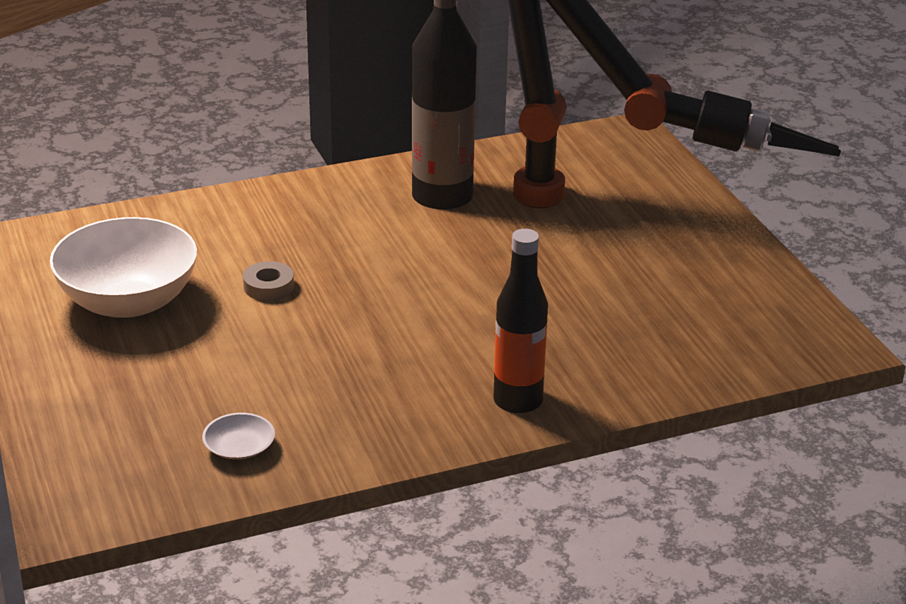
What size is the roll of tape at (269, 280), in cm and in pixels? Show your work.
Physical span ~ 6.5 cm
Edge pixels: (243, 280), (293, 280)
Span in the image = 293 - 243 = 50 px
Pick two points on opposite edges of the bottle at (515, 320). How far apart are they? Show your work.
Physical span ~ 5.8 cm
Edge pixels: (496, 319), (546, 322)
Span in the image = sqrt((546 - 496)**2 + (322 - 319)**2) = 50 px
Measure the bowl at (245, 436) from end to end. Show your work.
Physical span ~ 8.2 cm
Edge pixels: (202, 436), (274, 436)
Span in the image = 274 - 202 = 72 px
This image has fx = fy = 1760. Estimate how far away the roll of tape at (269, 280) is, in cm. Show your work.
Depth = focal length * physical span / span in the image = 1760 * 6.5 / 50 = 228.8 cm
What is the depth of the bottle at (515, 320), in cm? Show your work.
Depth = focal length * physical span / span in the image = 1760 * 5.8 / 50 = 204.2 cm
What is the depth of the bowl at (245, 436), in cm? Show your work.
Depth = focal length * physical span / span in the image = 1760 * 8.2 / 72 = 200.4 cm
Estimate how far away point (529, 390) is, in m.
2.09
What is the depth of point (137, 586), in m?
3.18
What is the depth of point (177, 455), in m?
2.03
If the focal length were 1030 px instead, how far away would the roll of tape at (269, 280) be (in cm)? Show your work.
Depth = focal length * physical span / span in the image = 1030 * 6.5 / 50 = 133.9 cm
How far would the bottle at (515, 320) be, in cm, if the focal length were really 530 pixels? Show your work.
Depth = focal length * physical span / span in the image = 530 * 5.8 / 50 = 61.5 cm
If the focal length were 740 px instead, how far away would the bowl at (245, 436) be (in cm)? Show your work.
Depth = focal length * physical span / span in the image = 740 * 8.2 / 72 = 84.3 cm
